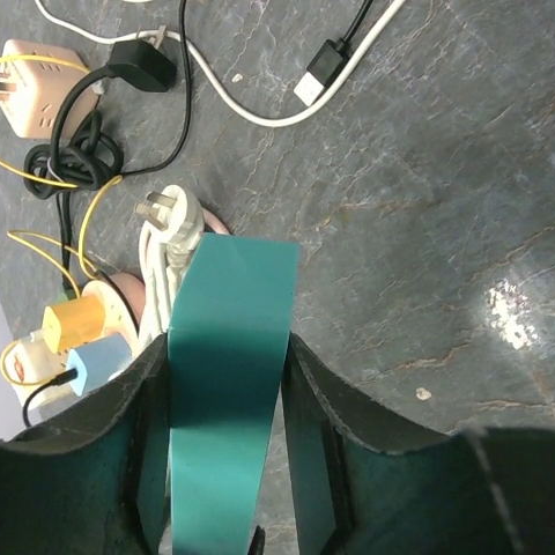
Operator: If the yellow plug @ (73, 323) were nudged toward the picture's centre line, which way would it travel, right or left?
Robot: right
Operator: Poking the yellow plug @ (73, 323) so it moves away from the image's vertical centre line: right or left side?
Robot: right
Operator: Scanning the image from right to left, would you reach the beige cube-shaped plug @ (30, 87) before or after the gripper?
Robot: after
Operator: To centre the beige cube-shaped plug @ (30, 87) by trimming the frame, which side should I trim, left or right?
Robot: right
